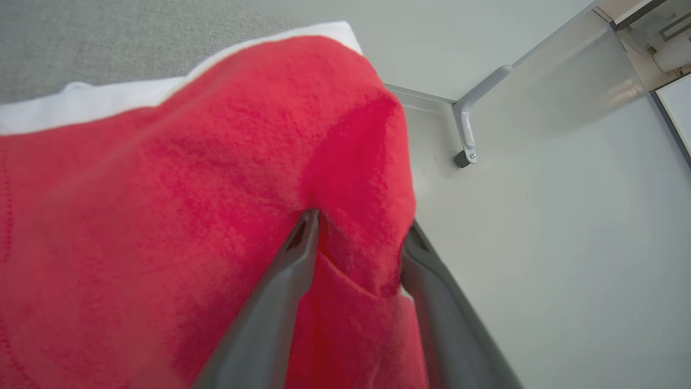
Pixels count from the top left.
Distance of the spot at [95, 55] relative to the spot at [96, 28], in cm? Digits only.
2.2

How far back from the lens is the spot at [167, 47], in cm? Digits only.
16.7

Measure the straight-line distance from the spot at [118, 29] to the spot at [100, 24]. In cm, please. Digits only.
1.0

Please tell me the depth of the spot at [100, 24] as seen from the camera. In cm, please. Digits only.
15.2

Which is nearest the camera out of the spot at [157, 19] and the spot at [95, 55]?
spot at [95, 55]

